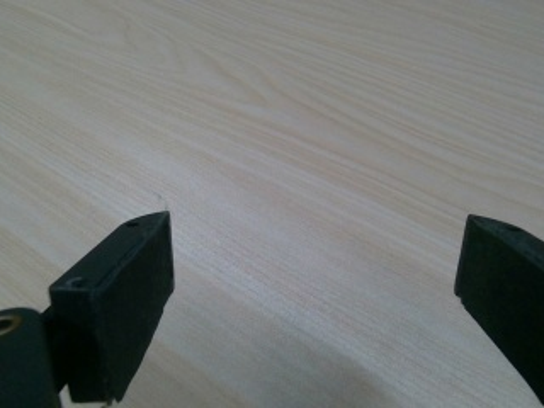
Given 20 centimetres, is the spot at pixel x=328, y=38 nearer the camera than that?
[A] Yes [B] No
B
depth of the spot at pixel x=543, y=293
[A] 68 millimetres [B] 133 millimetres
A
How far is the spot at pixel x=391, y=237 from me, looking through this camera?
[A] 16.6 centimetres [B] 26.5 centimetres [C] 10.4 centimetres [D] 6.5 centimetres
A
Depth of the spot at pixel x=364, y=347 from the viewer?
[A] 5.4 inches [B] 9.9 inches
A
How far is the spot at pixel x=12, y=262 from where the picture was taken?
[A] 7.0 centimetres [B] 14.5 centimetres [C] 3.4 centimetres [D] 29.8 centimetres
B
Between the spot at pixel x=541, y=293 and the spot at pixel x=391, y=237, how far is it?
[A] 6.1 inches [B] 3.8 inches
B
